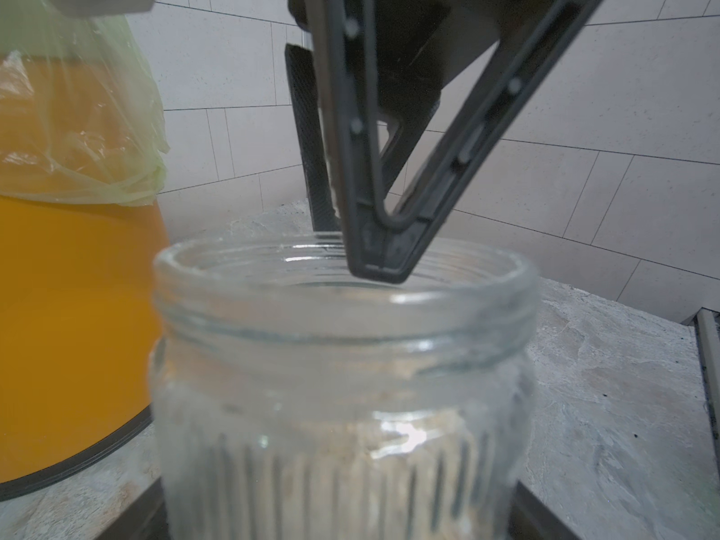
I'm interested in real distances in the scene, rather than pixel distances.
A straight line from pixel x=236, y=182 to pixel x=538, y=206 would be 56.9 cm long.
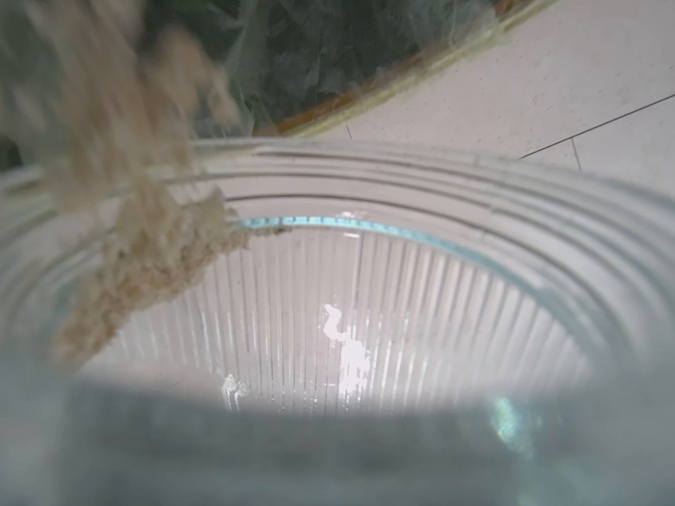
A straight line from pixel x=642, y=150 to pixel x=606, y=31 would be 8.1 cm long.
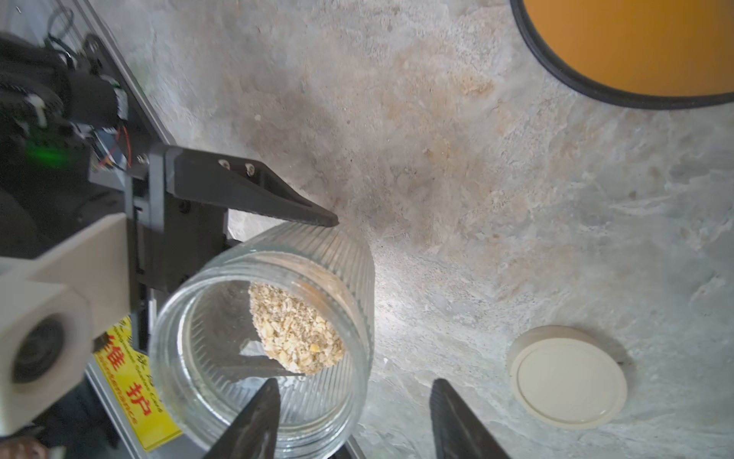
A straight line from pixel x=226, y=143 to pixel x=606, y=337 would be 44.7 cm long.
